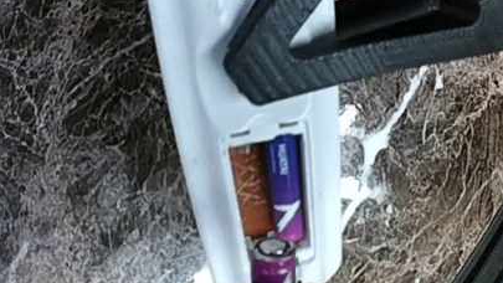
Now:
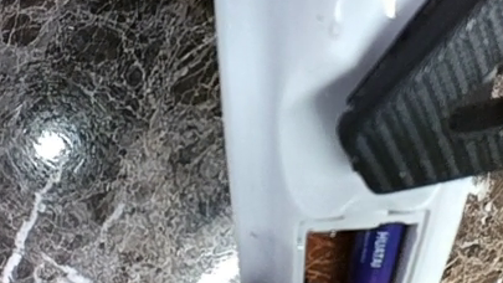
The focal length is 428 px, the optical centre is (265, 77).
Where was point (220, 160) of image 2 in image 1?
[116, 189]
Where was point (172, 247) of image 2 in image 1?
[80, 282]
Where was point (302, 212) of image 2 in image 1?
moved
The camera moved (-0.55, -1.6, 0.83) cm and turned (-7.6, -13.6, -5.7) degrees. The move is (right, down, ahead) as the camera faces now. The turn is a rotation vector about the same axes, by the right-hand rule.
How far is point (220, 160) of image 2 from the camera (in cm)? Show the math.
Same point in image 1: (116, 189)
Lens distortion: too large to triangulate
Depth by eye: about 18.1 cm
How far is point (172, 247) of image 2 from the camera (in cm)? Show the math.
Same point in image 1: (80, 282)
Lens distortion: too large to triangulate
Depth by eye: about 18.2 cm
